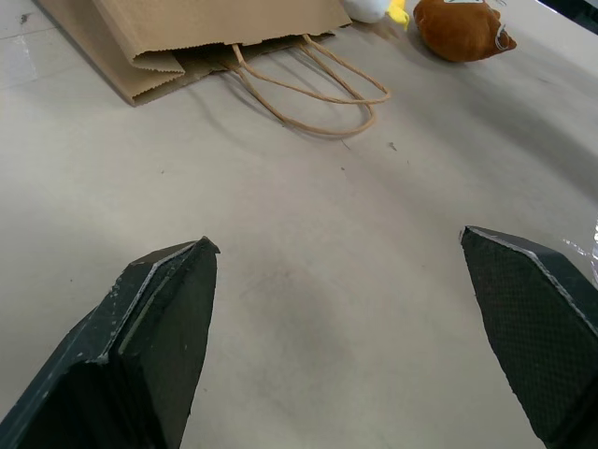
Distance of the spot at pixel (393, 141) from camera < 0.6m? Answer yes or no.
Yes

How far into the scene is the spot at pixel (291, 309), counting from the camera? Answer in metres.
0.158m

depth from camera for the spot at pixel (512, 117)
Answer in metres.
0.339m

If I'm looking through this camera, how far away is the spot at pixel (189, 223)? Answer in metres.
0.168m

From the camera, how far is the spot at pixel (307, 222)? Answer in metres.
0.189m

